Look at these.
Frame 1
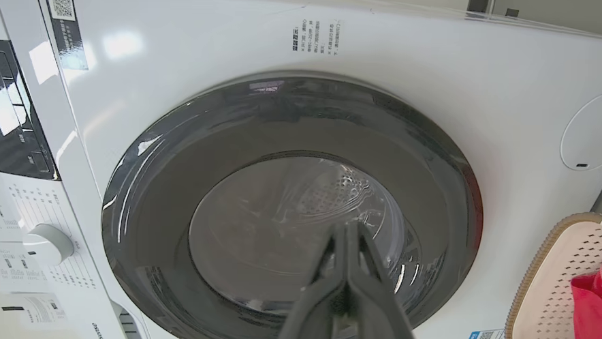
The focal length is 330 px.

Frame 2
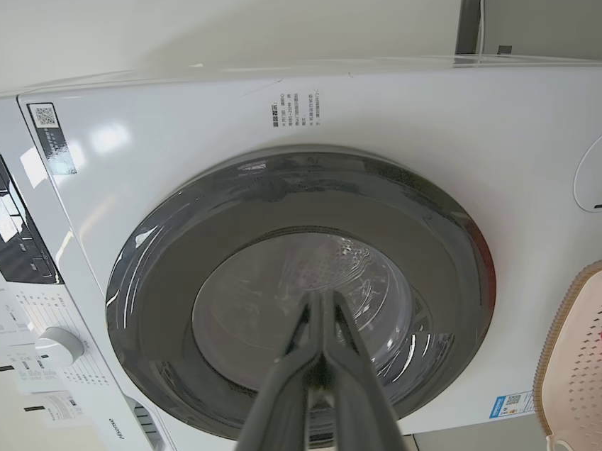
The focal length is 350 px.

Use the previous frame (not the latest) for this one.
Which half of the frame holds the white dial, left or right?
Left.
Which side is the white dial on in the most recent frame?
Left.
